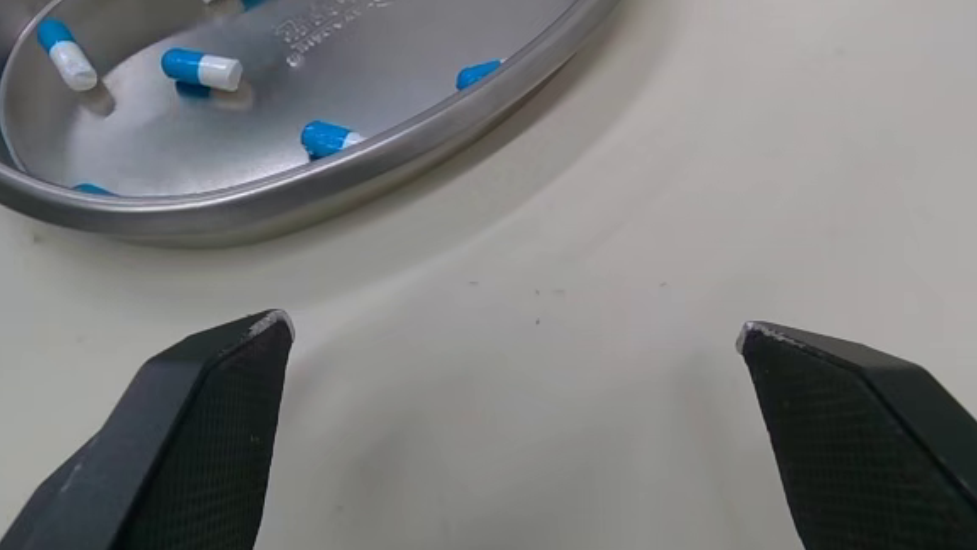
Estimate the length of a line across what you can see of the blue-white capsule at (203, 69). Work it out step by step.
Actual span: about 2.0 cm
Edge pixels: (161, 62), (241, 76)
Span in pixels = sqrt((241 - 161)^2 + (76 - 62)^2) = 81 px
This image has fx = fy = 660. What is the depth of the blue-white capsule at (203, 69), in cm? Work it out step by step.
Distance = focal length * actual span / span in pixels = 660 * 2.0 / 81 = 16.3 cm
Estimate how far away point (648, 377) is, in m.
0.125
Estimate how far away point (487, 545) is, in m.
0.111
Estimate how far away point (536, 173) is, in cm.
14.8
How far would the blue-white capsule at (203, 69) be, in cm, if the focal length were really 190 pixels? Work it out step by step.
Distance = focal length * actual span / span in pixels = 190 * 2.0 / 81 = 4.7 cm
